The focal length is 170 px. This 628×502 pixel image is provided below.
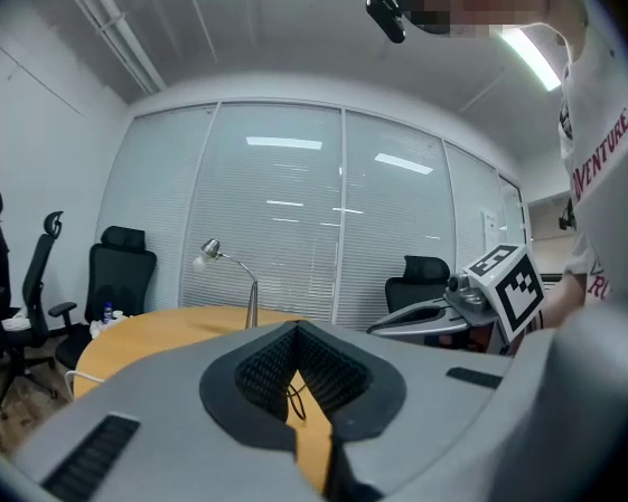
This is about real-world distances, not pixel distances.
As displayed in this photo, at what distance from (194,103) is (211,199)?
1.07 metres

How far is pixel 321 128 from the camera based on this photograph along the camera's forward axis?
115.6cm

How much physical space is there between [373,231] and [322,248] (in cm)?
38.6

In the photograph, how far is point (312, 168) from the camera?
1.13 m

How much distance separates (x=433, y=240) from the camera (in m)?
1.26

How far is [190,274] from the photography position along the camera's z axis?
38.96 inches

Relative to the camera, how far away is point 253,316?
555mm

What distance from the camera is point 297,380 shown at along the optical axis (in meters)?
0.41

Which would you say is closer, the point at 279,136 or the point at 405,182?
the point at 279,136

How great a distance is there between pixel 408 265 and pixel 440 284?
30.3 cm

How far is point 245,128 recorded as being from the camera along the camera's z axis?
1.07 m

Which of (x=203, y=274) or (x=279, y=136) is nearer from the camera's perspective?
(x=203, y=274)

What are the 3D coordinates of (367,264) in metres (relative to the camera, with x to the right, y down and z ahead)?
(0.373, 0.095, 1.158)

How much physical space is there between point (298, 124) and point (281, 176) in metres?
0.49

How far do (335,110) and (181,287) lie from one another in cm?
188.1

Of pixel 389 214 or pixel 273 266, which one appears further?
pixel 389 214

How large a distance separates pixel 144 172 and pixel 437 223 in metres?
2.54

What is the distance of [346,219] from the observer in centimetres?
114.8

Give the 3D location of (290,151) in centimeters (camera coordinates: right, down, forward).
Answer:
(-16.3, -73.6, 111.4)

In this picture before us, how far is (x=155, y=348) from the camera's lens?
0.36 m

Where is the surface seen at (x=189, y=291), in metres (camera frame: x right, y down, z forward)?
(-0.857, 0.297, 0.985)
